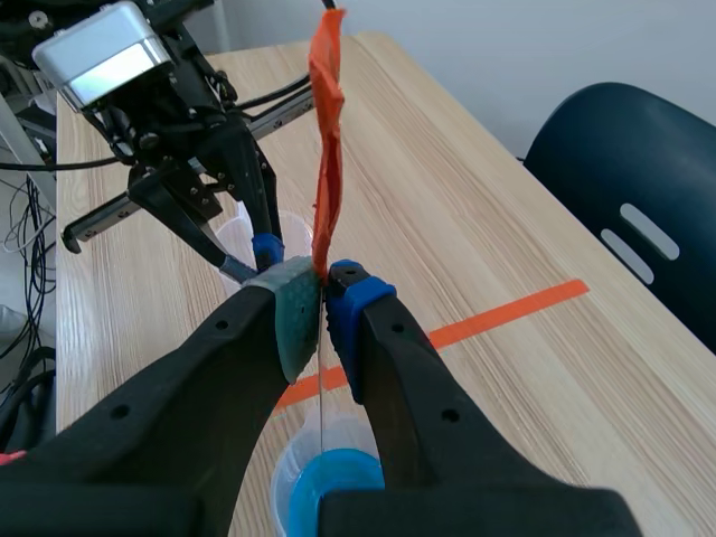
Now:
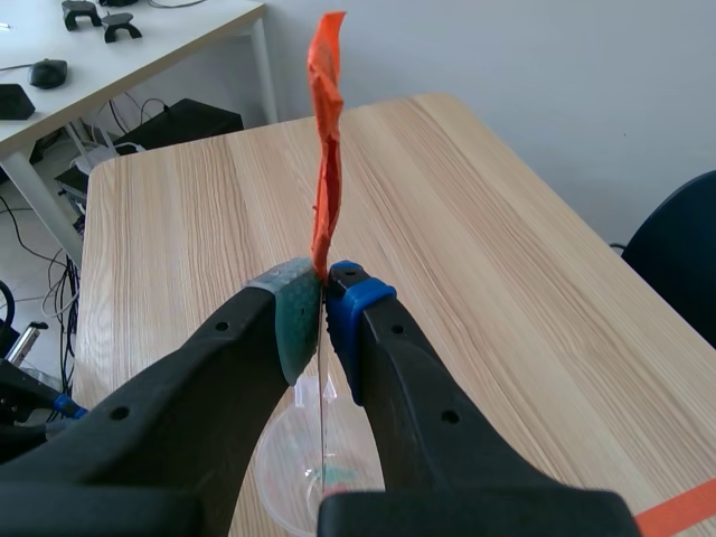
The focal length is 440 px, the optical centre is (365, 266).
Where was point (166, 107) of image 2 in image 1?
hidden
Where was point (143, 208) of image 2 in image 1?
hidden
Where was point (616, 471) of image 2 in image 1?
[487, 286]
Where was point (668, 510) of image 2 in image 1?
[519, 306]
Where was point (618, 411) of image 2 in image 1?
[494, 250]
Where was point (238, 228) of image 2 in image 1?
hidden
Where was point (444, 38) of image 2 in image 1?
out of view
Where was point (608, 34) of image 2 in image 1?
out of view
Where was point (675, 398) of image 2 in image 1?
[537, 243]
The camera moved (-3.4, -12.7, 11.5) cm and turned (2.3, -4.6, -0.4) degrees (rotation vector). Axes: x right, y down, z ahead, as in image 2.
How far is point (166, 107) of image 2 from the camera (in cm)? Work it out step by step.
Same point in image 1: hidden, so can't triangulate
Estimated depth ≈ 130.8 cm
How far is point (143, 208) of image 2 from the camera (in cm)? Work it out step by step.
Same point in image 1: hidden, so can't triangulate
Estimated depth ≈ 59.3 cm
